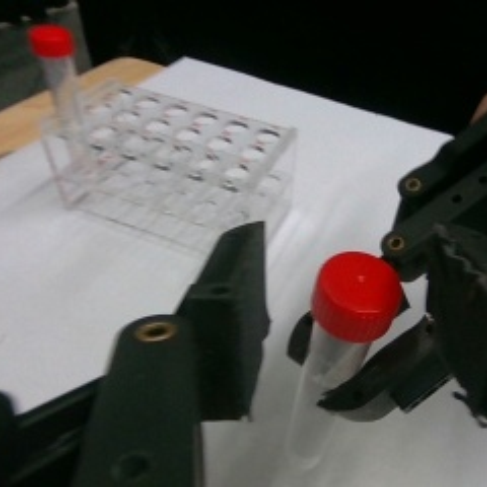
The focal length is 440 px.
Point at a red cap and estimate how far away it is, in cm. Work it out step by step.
Pixel: (358, 295)
Edges: (315, 284), (398, 311)
Span in pixels = √((398 - 315)² + (311 - 284)²) = 87 px
Real span ≈ 2.1 cm
Distance = focal length × real span / span in pixels = 440 × 2.1 / 87 = 10.6 cm
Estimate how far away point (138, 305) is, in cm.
27.9
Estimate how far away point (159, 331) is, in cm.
7.3
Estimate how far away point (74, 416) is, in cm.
6.7
